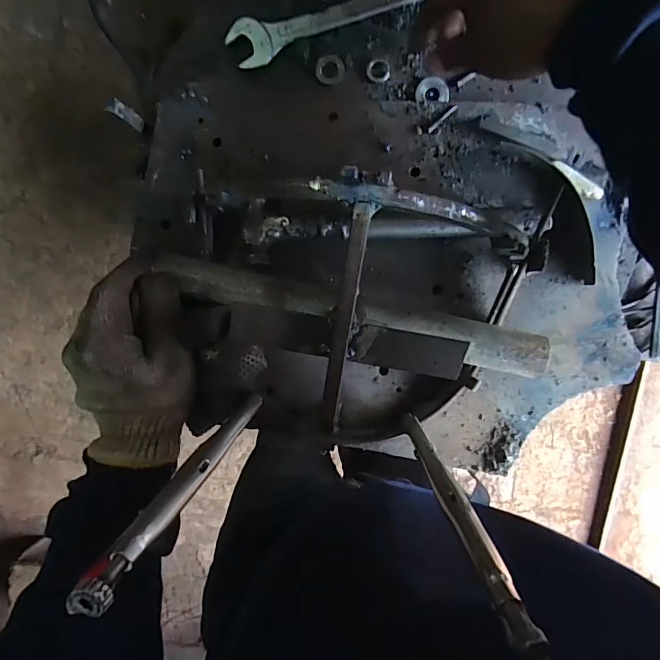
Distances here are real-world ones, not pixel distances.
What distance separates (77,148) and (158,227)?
105.5 cm

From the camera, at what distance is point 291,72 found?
35.5 centimetres

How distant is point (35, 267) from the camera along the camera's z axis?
1.237 metres

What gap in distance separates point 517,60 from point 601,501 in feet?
4.404

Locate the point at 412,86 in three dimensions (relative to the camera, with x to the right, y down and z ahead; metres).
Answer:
(0.069, -0.202, 0.359)

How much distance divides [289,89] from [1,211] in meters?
1.244

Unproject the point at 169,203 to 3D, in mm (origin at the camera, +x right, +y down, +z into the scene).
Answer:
(-132, -104, 356)

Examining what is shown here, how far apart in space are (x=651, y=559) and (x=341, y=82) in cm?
152.5

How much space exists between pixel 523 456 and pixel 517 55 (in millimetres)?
1171

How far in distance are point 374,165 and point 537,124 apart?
5.16 inches

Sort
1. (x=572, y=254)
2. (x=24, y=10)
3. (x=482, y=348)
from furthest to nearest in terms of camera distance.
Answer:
(x=24, y=10)
(x=572, y=254)
(x=482, y=348)

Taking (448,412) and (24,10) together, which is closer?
(448,412)

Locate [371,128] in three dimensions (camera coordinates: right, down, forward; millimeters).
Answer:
(33, -161, 344)

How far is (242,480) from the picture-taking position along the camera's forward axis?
2.210 ft

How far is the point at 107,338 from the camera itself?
283mm

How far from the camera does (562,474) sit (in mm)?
1226

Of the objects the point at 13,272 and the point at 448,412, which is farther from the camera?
the point at 13,272

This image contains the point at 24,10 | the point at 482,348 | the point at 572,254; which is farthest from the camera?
the point at 24,10

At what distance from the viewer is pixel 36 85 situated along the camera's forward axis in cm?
115.2

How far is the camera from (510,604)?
0.194 meters

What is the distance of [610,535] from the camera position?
1.247 meters

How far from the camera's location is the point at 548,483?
1229 mm

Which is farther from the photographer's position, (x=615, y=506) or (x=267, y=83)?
(x=615, y=506)
